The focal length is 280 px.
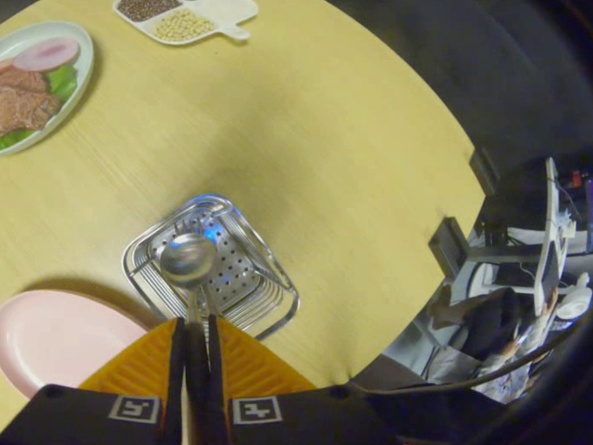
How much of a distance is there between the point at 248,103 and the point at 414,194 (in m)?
0.240

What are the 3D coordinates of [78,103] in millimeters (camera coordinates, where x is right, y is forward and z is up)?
(-212, 199, 145)

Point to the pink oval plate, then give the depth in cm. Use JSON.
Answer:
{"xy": [52, 335], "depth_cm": 17.5}

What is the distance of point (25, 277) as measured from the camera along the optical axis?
174mm

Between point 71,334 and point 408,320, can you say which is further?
point 408,320

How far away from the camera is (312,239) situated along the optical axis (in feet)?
0.952

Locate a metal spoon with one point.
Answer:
(188, 259)

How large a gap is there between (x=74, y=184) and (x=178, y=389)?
235 mm

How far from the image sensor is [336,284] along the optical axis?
0.984 ft

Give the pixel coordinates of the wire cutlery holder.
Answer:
(254, 296)

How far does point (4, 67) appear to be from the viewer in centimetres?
13.0

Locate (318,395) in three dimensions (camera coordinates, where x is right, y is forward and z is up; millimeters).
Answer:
(12, 72, -61)

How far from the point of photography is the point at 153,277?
22.5 cm

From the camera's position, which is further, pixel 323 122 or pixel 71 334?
pixel 323 122

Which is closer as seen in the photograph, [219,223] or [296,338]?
[219,223]

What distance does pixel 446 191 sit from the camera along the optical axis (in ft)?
1.236

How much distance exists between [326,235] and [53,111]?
30.5 centimetres

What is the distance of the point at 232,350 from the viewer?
10.7 centimetres

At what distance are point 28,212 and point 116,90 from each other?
17.3 centimetres

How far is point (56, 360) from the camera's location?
6.82 inches
